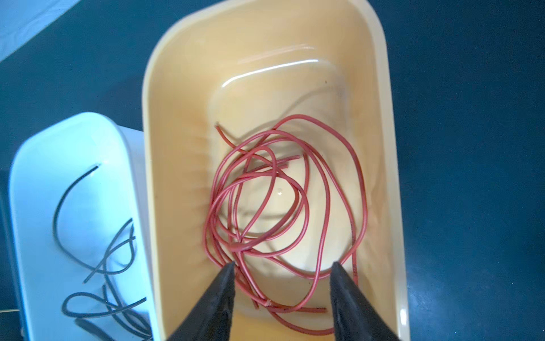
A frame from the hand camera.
Gripper needs to go left or right to reach the yellow bin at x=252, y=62? Answer: left
If the hand keeps moving straight where it points, how far until the fingertips are level with the yellow bin in inches? Just the number. Answer: 5.0
